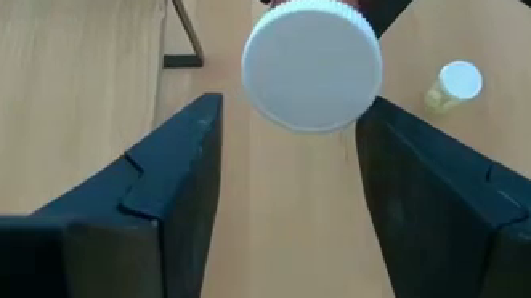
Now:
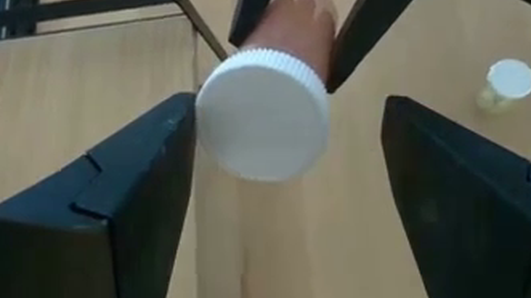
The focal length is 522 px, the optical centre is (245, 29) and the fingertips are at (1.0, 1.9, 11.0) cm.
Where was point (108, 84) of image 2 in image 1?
[70, 38]
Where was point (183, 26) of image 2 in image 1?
out of view
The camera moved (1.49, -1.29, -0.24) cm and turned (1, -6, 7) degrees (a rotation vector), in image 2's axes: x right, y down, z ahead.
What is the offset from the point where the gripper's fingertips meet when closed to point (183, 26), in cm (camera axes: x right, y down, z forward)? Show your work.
In image 1: out of view, so can't triangulate
Estimated depth ≈ 30.6 cm
Right of the camera = (x - centre x) · depth / focal length = (183 - 245) · 30.6 / 522 = -3.6 cm
Down from the camera = (y - centre y) · depth / focal length = (26 - 29) · 30.6 / 522 = -0.2 cm
Offset = (right, down, depth) - fingertips = (-3.6, -0.2, 30.6) - (1.0, 1.9, 11.0) = (-4.6, -2.1, 19.6) cm
Is that point where the fingertips would close? no
